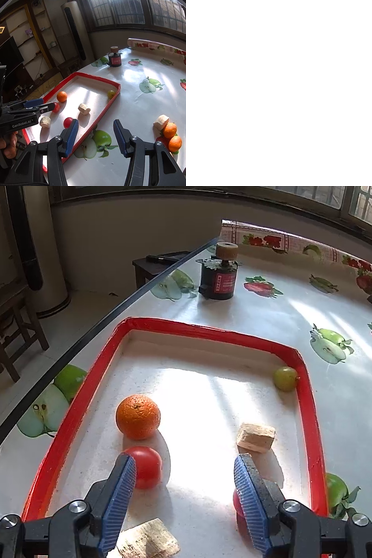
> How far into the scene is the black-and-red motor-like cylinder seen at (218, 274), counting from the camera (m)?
0.351
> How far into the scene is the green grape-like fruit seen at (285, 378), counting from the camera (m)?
0.239
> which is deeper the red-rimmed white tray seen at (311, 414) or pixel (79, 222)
pixel (79, 222)
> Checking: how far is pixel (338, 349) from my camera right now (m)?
0.315
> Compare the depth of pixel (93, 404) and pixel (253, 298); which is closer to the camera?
pixel (93, 404)
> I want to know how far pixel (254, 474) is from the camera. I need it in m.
0.093
